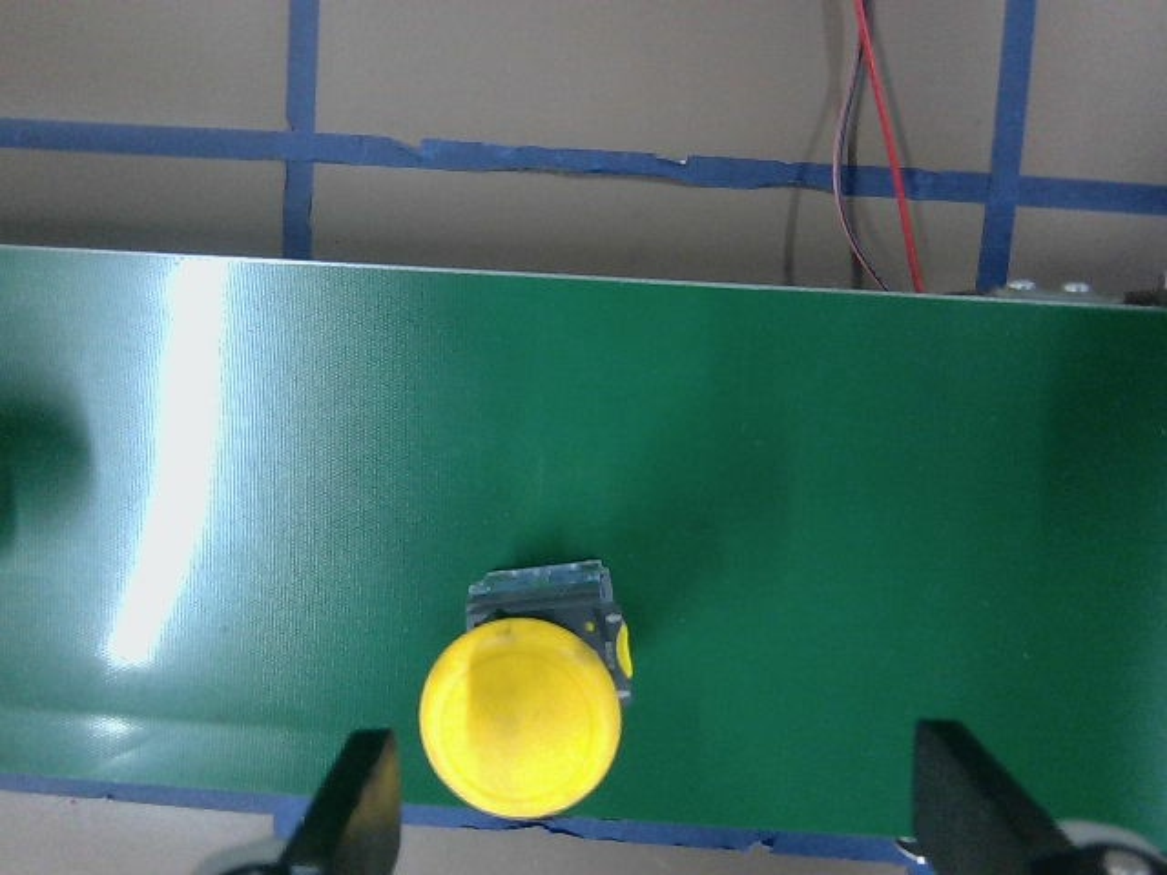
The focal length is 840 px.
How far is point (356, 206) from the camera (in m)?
0.288
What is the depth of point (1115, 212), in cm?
28.0
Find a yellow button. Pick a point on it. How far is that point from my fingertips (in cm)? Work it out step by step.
Where the fingertips would meet: pixel (651, 748), depth ≈ 16.0 cm
Yellow button: pixel (520, 706), depth ≈ 16.6 cm
Ahead = object depth - fingertip depth = 16.6 - 16.0 = 0.6 cm
Right of the fingertips ≈ -2.5 cm
Down from the fingertips ≈ -0.6 cm
Total distance = sqrt(ahead^2 + right^2 + down^2) = sqrt(0.6^2 + (-2.5)^2 + (-0.6)^2) = 2.6 cm
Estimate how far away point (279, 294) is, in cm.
22.6
